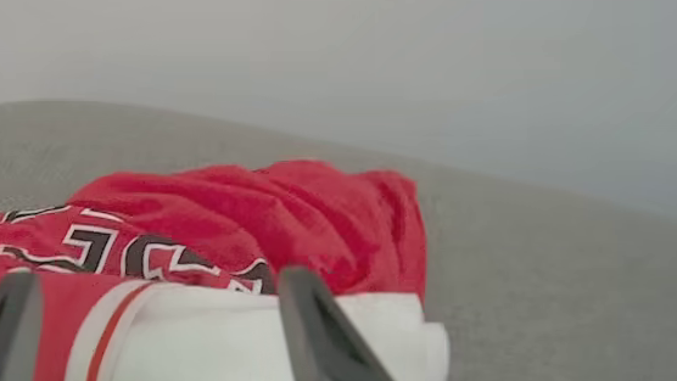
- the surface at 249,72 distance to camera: 45.8 cm
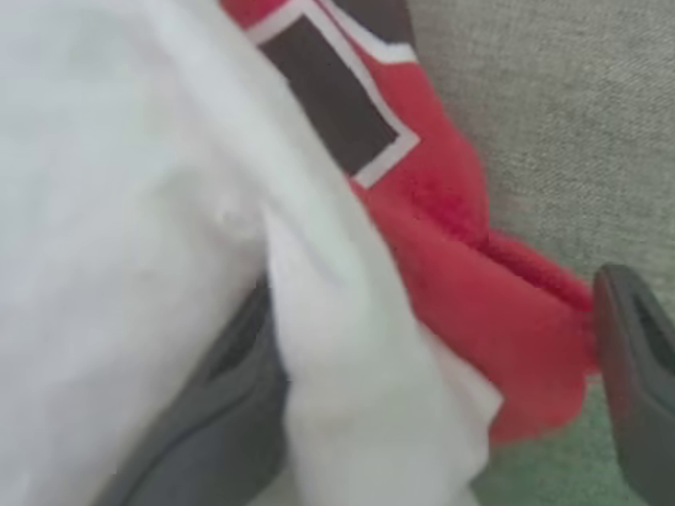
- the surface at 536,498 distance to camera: 12.9 cm
